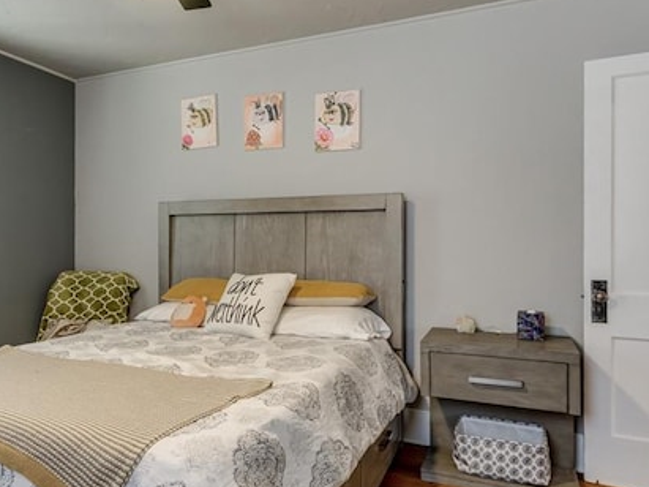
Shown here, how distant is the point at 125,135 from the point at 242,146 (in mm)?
1037

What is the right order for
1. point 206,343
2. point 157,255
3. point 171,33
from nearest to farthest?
point 206,343 → point 171,33 → point 157,255

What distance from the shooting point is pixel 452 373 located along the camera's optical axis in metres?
2.42

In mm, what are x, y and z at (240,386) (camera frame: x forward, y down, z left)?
(1587, 468, 278)

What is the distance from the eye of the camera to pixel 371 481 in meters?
2.12

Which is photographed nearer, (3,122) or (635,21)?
(635,21)

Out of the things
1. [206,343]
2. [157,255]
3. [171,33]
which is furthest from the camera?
[157,255]

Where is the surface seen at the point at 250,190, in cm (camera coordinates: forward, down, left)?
(329, -36, 51)

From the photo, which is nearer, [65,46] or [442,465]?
[442,465]

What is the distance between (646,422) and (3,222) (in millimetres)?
3909

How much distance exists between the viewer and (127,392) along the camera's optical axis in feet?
4.89

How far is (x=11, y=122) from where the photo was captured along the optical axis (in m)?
3.27

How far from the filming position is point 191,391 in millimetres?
1519

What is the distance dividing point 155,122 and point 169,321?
1.59m

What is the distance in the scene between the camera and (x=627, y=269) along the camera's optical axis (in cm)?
239

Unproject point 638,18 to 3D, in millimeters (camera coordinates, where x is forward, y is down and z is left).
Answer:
(2524, -1115, -1548)

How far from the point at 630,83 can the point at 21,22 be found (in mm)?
3287

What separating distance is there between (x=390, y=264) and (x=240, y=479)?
1819 mm

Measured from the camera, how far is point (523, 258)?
106 inches

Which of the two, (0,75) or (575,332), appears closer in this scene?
(575,332)

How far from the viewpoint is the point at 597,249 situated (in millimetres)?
2428

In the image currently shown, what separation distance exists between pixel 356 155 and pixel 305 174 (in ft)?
1.15

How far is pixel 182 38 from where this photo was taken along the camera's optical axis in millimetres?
3068
